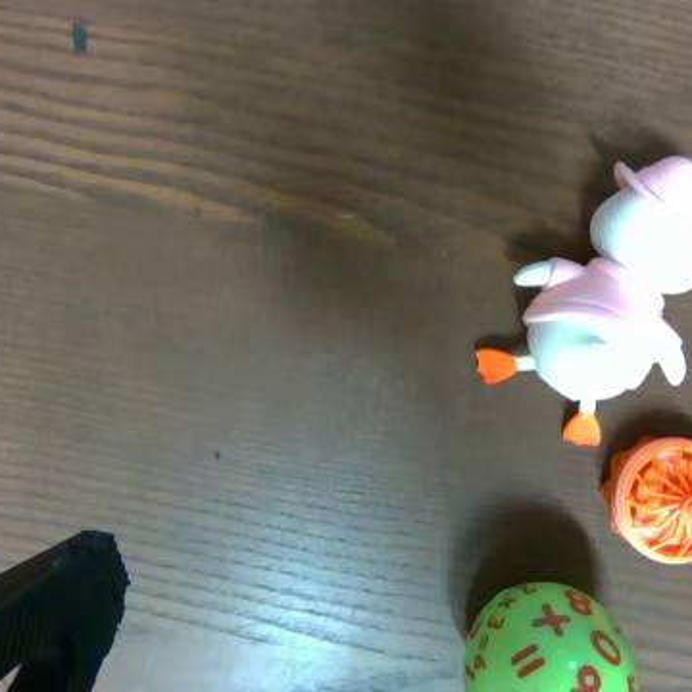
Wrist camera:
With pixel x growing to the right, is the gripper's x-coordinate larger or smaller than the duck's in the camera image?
Smaller.

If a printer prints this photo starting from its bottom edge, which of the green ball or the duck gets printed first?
The green ball.

